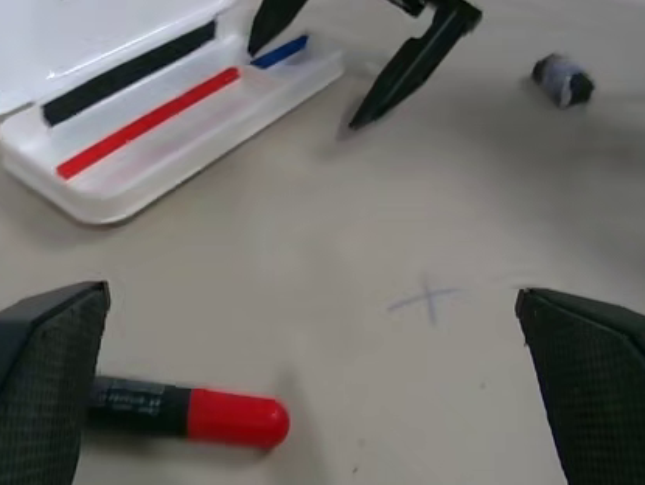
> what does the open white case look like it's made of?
It looks like white plastic.
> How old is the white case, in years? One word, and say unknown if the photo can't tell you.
Unknown
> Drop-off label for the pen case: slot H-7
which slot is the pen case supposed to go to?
slot H-7
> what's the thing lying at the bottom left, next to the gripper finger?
a marker with a red cap
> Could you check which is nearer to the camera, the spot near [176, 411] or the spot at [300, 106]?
The spot near [176, 411]
